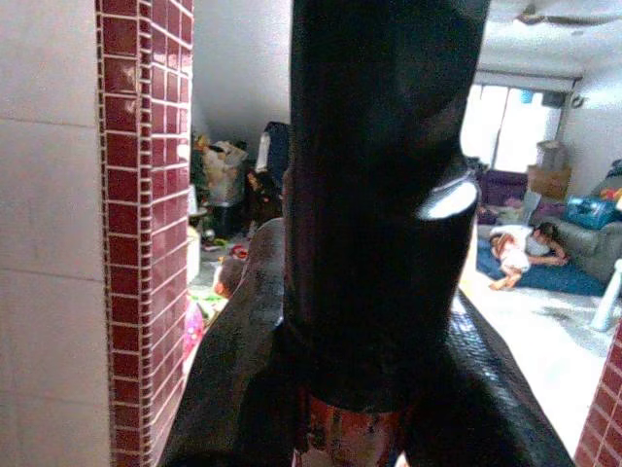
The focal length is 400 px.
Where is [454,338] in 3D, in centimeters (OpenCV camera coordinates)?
(2.2, 1.6, 6.0)

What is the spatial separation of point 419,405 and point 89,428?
0.837 metres

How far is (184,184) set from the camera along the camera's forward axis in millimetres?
706

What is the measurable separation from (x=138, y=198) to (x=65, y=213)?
12.9cm

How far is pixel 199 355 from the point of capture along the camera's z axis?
60mm

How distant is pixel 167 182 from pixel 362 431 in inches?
24.68

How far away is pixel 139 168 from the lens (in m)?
0.567

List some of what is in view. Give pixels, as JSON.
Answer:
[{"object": "thick black grip", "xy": [379, 195]}]

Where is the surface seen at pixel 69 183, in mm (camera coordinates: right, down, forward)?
(-365, -72, 590)

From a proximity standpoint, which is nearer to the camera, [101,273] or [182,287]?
[101,273]

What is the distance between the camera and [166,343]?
72.1cm

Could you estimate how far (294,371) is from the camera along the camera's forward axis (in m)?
0.060

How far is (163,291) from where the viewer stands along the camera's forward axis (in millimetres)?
676

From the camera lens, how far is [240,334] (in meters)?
0.059

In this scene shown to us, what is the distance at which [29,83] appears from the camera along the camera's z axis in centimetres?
55.5

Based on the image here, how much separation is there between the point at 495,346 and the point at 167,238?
2.160 ft

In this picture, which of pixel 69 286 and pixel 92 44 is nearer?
pixel 92 44
